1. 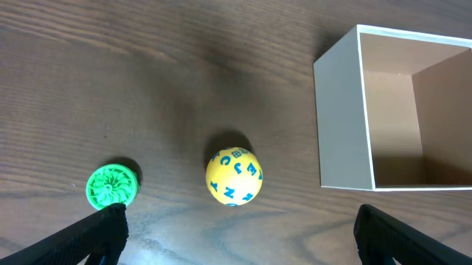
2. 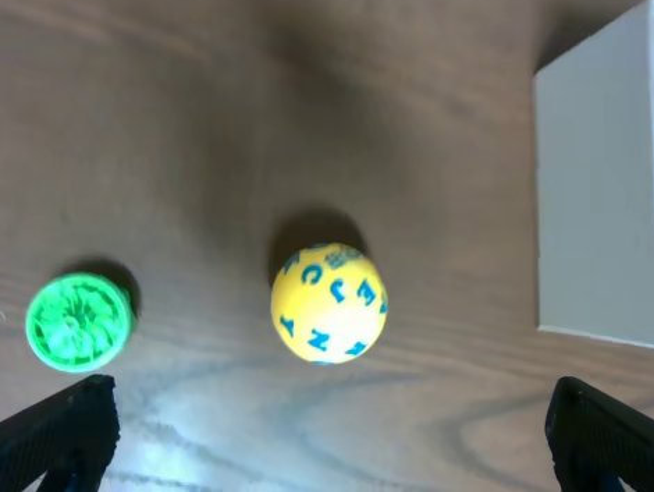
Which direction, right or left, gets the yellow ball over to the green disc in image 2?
Left.
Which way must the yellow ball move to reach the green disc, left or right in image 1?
Left.
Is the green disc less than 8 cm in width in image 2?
Yes.
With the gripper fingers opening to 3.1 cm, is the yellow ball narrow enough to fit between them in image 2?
No.
